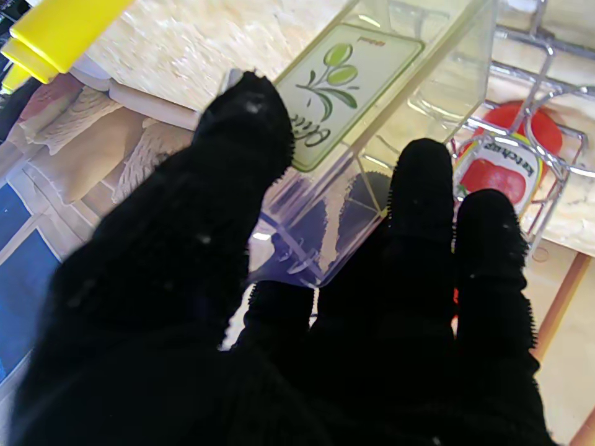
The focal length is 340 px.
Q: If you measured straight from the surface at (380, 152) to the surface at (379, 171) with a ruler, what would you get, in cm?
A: around 0.7 cm
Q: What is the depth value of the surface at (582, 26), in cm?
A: around 13.0 cm
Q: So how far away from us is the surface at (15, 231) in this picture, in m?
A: around 0.583 m
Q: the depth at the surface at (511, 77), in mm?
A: around 169 mm
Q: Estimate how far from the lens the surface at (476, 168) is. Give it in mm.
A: around 172 mm
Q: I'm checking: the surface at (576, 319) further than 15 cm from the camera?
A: yes
